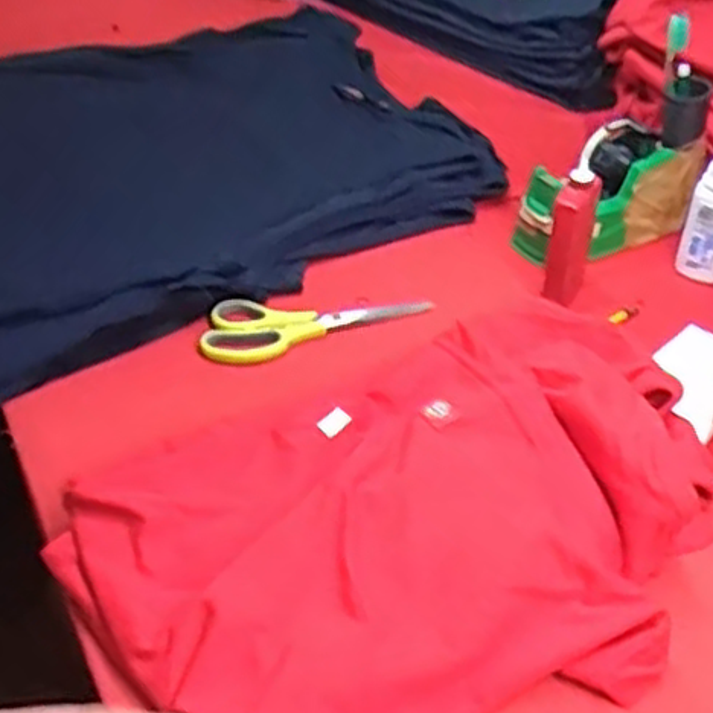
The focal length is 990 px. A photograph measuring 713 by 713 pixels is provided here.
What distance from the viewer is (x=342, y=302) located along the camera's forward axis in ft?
2.75

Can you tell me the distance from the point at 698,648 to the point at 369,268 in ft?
1.44

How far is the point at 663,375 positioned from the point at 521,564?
200 millimetres

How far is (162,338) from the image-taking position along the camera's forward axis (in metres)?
0.77

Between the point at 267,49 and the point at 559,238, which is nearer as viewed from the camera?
the point at 559,238

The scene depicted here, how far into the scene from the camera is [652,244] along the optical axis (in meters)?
0.90

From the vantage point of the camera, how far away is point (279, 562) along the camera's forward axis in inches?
21.91

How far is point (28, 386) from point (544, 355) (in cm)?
37.6

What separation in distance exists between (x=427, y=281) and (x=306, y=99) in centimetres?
27.9

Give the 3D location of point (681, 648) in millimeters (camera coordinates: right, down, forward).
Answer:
(188, 168, 557)

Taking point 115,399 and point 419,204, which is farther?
point 419,204

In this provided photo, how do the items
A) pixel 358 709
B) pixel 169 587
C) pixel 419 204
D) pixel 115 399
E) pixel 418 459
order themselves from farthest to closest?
1. pixel 419 204
2. pixel 115 399
3. pixel 418 459
4. pixel 169 587
5. pixel 358 709

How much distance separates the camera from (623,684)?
21.07 inches

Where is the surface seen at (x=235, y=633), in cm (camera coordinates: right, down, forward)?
(-6.6, 15.0, 52.9)

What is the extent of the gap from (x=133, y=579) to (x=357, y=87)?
0.65m

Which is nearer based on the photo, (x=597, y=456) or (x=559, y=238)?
(x=597, y=456)

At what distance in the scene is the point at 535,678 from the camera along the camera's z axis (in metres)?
0.53

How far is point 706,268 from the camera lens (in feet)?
2.76

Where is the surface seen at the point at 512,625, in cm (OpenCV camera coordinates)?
(8.7, 15.0, 54.2)

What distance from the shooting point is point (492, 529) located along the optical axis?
57.5 cm

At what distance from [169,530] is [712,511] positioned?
35.1 centimetres

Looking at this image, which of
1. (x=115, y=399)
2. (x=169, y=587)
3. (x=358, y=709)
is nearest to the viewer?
(x=358, y=709)

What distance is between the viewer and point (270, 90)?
104.6cm
